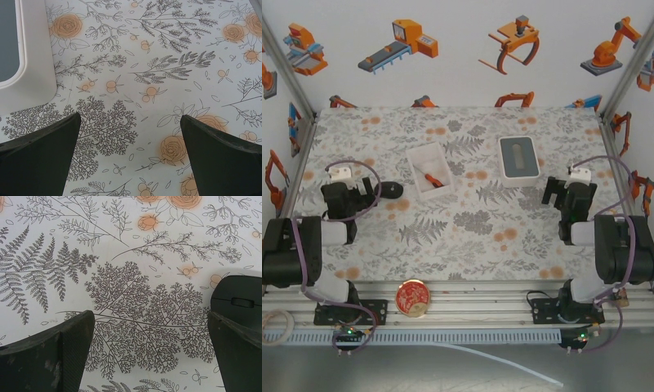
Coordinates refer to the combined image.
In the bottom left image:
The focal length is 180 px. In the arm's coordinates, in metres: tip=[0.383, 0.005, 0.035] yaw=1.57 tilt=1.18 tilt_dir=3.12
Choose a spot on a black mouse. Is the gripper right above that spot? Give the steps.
Black mouse: pixel (256, 312)
Spot straight below the gripper: (149, 319)
Gap right in the image ≈ 0.086 m
Gap up in the image ≈ 0.002 m
Image right, in the arm's axes = (cos(yaw), sin(yaw)) = (cos(1.57), sin(1.57)) = (0.001, 1.000)
Image up, in the arm's axes = (-sin(yaw), cos(yaw)) = (-1.000, 0.001)
Move = gap right × image right + gap up × image up = 0.086 × (0.001, 1.000) + 0.002 × (-1.000, 0.001) = (-0.002, 0.086) m
New position = tip + move = (0.383, 0.005) + (-0.002, 0.086) = (0.381, 0.091) m
Distance to move = √((-0.002)² + 0.086²) = 0.086 m
Lined up (within 0.02 m)? 0.086 ≥ 0.02, so no
